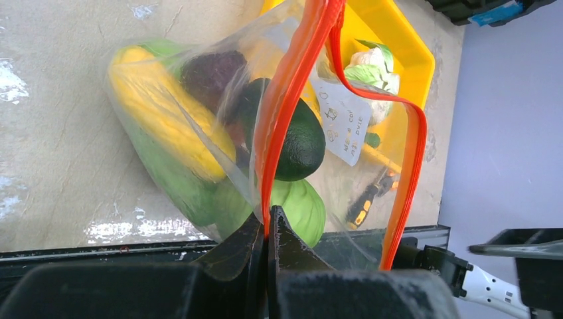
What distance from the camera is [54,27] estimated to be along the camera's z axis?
25.7cm

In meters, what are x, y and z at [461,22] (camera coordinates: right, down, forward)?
(0.440, -0.345, 0.707)

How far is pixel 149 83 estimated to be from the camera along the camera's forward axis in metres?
0.20

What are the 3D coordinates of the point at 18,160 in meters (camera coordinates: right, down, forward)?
(-0.235, 0.000, 0.250)

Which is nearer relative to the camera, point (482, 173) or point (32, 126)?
point (32, 126)

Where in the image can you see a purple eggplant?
(209, 70)

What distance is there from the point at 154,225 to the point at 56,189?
101 mm

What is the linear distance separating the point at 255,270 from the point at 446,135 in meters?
0.83

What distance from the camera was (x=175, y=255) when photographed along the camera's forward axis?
342 mm

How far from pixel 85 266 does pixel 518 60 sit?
3.196 feet

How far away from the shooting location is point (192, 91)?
21.1 cm

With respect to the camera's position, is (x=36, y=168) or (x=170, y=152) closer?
(x=170, y=152)

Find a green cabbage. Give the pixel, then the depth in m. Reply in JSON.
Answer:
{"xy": [304, 207], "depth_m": 0.225}

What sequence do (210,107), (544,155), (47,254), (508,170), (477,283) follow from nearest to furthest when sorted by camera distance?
(210,107) → (47,254) → (477,283) → (544,155) → (508,170)

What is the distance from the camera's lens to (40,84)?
10.03 inches

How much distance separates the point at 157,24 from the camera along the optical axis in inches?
12.17

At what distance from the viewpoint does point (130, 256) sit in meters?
0.31

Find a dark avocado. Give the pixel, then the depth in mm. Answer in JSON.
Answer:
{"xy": [300, 143], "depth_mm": 194}

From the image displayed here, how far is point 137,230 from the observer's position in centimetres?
31.6

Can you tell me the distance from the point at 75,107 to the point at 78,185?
75mm
